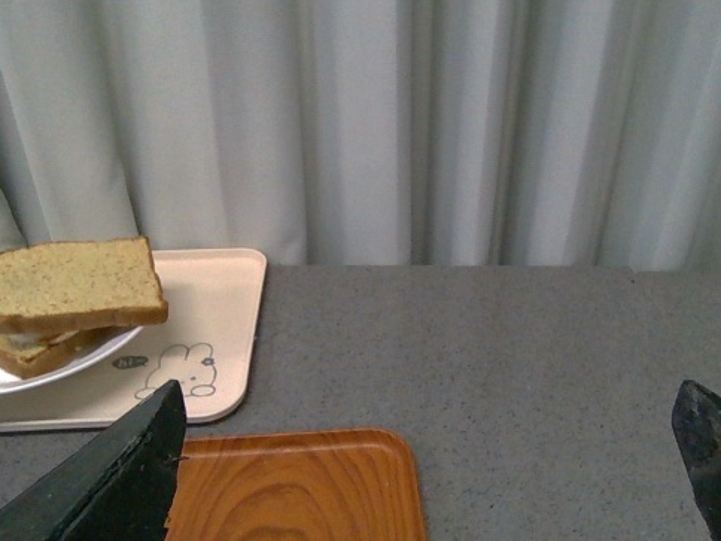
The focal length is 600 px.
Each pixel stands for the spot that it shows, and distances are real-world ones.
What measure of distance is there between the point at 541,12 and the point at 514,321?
313 mm

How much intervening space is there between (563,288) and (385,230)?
8.26 inches

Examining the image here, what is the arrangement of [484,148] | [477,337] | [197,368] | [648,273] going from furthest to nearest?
[648,273], [484,148], [477,337], [197,368]

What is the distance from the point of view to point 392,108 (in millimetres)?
604

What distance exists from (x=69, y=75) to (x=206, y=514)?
1.407 feet

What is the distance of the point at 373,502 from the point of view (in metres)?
0.41

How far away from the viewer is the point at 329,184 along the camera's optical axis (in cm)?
66.6

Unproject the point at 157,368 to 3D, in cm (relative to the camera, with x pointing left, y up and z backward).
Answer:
(18.3, -8.9, -53.7)

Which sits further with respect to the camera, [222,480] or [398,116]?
[398,116]

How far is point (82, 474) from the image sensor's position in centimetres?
7.7

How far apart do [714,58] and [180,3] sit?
20.39 inches

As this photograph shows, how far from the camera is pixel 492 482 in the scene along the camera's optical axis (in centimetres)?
42.8

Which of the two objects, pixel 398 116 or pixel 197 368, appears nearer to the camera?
pixel 197 368

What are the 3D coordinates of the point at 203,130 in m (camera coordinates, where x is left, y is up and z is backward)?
(0.162, 0.145, -0.611)

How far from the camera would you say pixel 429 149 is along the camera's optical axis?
0.66m

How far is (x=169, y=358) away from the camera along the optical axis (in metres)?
0.55

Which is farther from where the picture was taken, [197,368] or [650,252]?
[650,252]

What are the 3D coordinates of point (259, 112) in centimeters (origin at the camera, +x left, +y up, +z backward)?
(10.3, 16.2, -60.7)

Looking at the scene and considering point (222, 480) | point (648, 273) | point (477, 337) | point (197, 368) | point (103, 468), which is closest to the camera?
point (103, 468)

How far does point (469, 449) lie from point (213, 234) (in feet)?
1.27

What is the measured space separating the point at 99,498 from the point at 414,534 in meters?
0.35

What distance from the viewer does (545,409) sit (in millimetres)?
491

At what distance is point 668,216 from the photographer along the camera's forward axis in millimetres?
668
